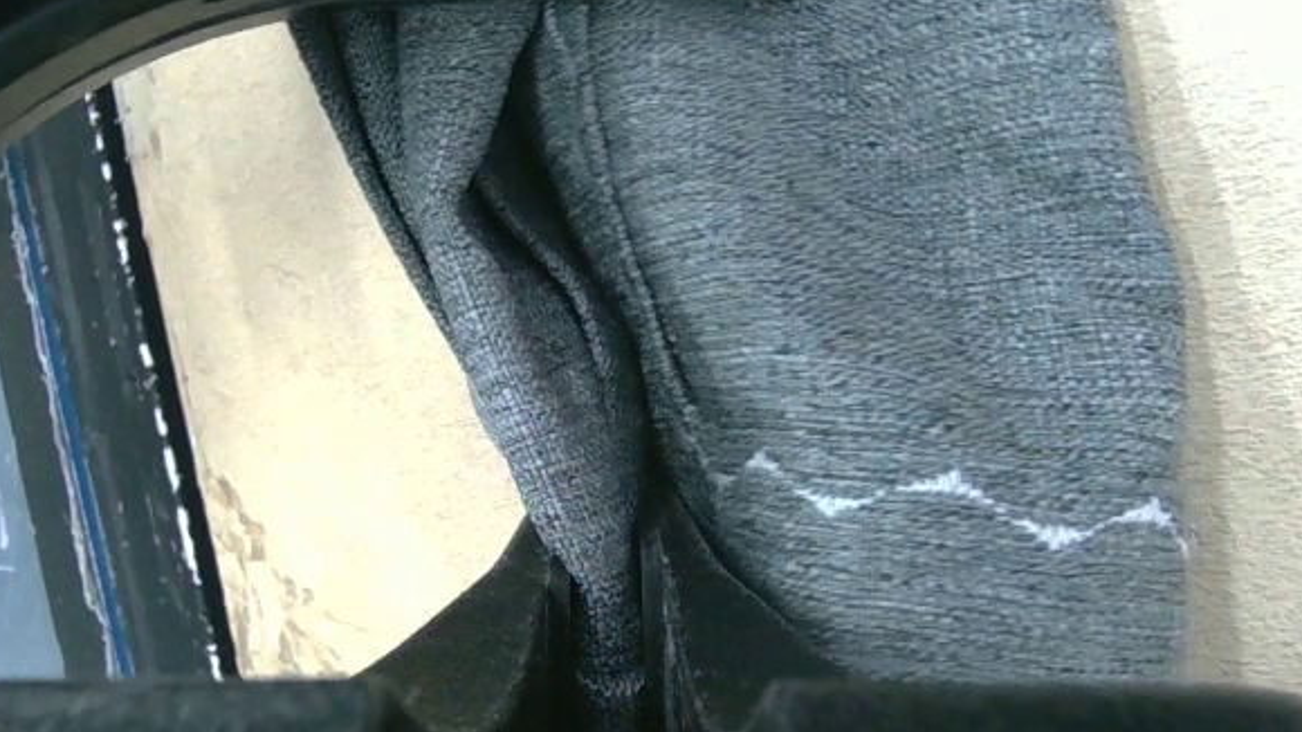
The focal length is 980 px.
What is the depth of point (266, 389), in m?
0.258
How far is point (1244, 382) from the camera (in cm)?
11.6
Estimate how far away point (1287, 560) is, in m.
0.116
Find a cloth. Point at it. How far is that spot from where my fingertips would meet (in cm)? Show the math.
Where the fingertips would meet: pixel (609, 507), depth ≈ 15.0 cm
Cloth: pixel (771, 216), depth ≈ 13.5 cm
Forward = object depth - fingertip depth = 13.5 - 15.0 = -1.5 cm
Right of the fingertips ≈ 2.2 cm
Down from the fingertips ≈ -4.1 cm
Total distance = √(forward² + right² + down²) = √((-1.5)² + 2.2² + (-4.1)²) = 4.9 cm
